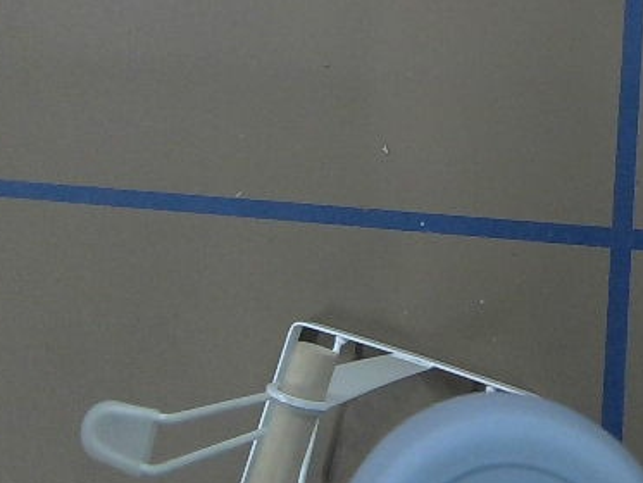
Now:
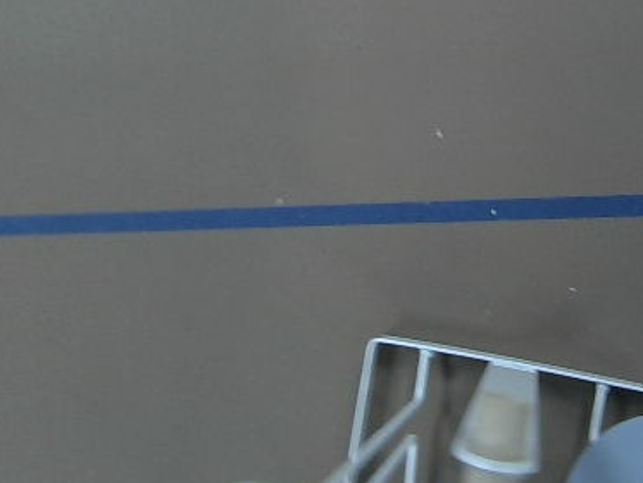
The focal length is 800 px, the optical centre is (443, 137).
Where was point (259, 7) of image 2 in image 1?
[247, 23]
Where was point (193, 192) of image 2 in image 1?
[168, 178]
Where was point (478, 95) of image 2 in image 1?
[423, 119]
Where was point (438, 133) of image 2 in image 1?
[384, 149]
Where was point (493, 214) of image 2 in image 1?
[423, 226]
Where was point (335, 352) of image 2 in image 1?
[267, 333]
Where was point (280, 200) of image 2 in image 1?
[240, 193]
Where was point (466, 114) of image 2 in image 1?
[410, 134]
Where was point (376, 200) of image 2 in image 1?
[322, 202]
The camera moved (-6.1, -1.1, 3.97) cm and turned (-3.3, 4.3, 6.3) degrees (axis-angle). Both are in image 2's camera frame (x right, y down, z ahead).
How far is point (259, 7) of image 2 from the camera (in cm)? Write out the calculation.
Match in image 1: (247, 23)
Lens distortion: small
With the camera's turn undone = (247, 23) rotated by (3.3, -4.3, -6.3) degrees = (166, -1)
Disparity in x = 166 - 259 = -93 px
Pixels from centre = 166 - 443 = -277 px
Depth = (focal length * move right - pixels from centre * move ahead) / disparity = (800 * (-6.1) - (-277) * 3.97) / (-93) = (-4880 - (-1099.69)) / (-93) = -3780.31 / (-93) = 40.6 cm
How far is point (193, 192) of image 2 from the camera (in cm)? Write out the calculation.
Match in image 1: (168, 178)
Lens distortion: small
With the camera's turn undone = (168, 178) rotated by (3.3, -4.3, -6.3) degrees = (104, 167)
Disparity in x = 104 - 193 = -89 px
Pixels from centre = 104 - 443 = -339 px
Depth = (focal length * move right - pixels from centre * move ahead) / disparity = (800 * (-6.1) - (-339) * 3.97) / (-89) = (-4880 - (-1345.83)) / (-89) = -3534.17 / (-89) = 39.7 cm
